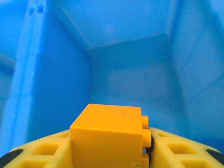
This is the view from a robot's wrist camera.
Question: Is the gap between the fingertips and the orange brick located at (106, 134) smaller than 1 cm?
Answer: Nope.

